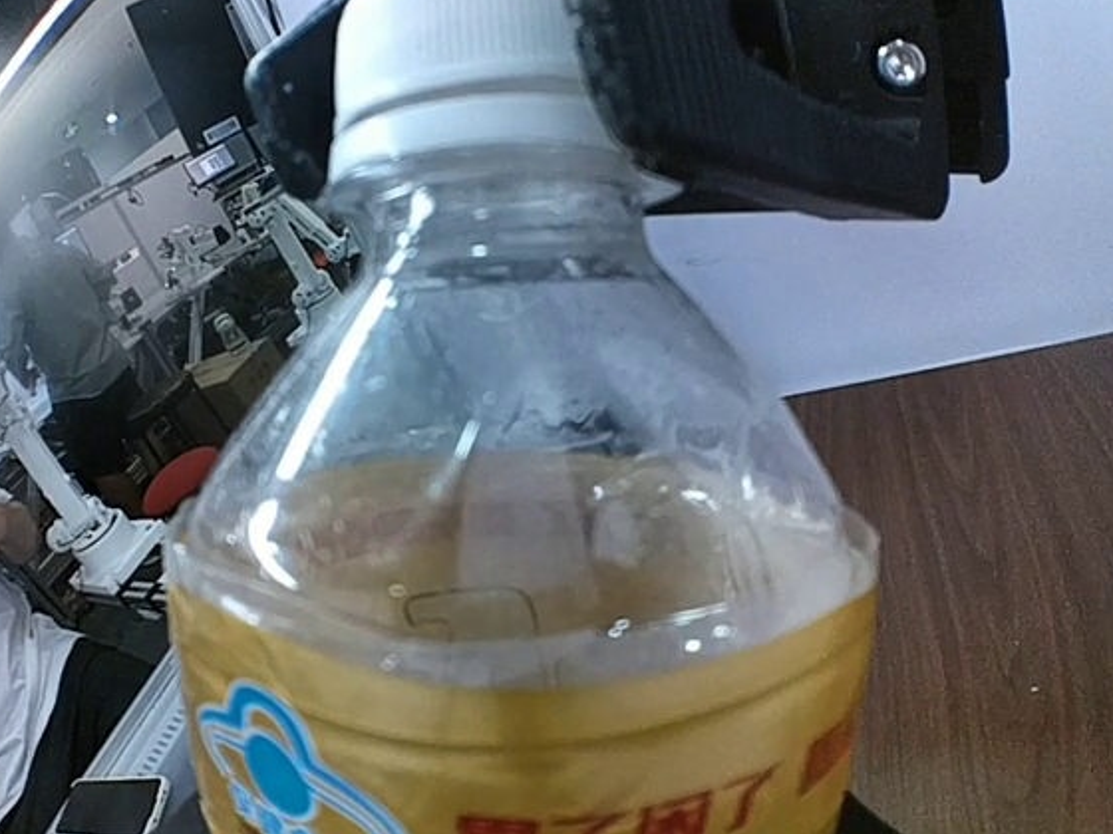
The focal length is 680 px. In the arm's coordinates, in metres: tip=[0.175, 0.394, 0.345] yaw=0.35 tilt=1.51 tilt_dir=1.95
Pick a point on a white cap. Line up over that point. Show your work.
White cap: pixel (456, 54)
Where the gripper would land: below the picture
Error right in the picture ≈ 0.030 m
Error up in the picture ≈ 0.008 m
Picture right, in the arm's axes = (cos(yaw), sin(yaw)) = (cos(0.35), sin(0.35)) = (0.939, 0.343)
Picture up, in the arm's axes = (-sin(yaw), cos(yaw)) = (-0.343, 0.939)
Move = error right × picture right + error up × picture up = 0.030 × (0.939, 0.343) + 0.008 × (-0.343, 0.939) = (0.025, 0.018) m
New position = tip + move = (0.175, 0.394) + (0.025, 0.018) = (0.200, 0.412) m
Length of the move = √(0.025² + 0.018²) = 0.031 m
Lined up before the move (within 0.02 m)? 0.031 ≥ 0.02, so no
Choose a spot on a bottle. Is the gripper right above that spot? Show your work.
Bottle: pixel (523, 580)
Where the gripper would land: below the picture
Error right in the picture ≈ 0.021 m
Error up in the picture ≈ -0.018 m, after correcting for the viewing angle (in raw pixels, the point is above the landing spot)
Picture right, in the arm's axes = (cos(yaw), sin(yaw)) = (cos(0.35), sin(0.35)) = (0.939, 0.343)
Picture up, in the arm's axes = (-sin(yaw), cos(yaw)) = (-0.343, 0.939)
Move = error right × picture right + error up × picture up = 0.021 × (0.939, 0.343) + (-0.018) × (-0.343, 0.939) = (0.026, -0.010) m
New position = tip + move = (0.175, 0.394) + (0.026, -0.010) = (0.201, 0.384) m
Length of the move = √(0.026² + (-0.010)²) = 0.028 m
Lined up (within 0.02 m)? 0.028 ≥ 0.02, so no
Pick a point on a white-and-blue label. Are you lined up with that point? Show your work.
White-and-blue label: pixel (257, 729)
Where the gripper would land: below the picture
Error right in the picture ≈ -0.005 m
Error up in the picture ≈ -0.026 m, after correcting for the viewing angle (in raw pixels, the point is above the landing spot)
Picture right, in the arm's axes = (cos(yaw), sin(yaw)) = (cos(0.35), sin(0.35)) = (0.939, 0.343)
Picture up, in the arm's axes = (-sin(yaw), cos(yaw)) = (-0.343, 0.939)
Move = error right × picture right + error up × picture up = -0.005 × (0.939, 0.343) + (-0.026) × (-0.343, 0.939) = (0.004, -0.026) m
New position = tip + move = (0.175, 0.394) + (0.004, -0.026) = (0.179, 0.368) m
Length of the move = √(0.004² + (-0.026)²) = 0.026 m
Lined up (within 0.02 m)? 0.026 ≥ 0.02, so no
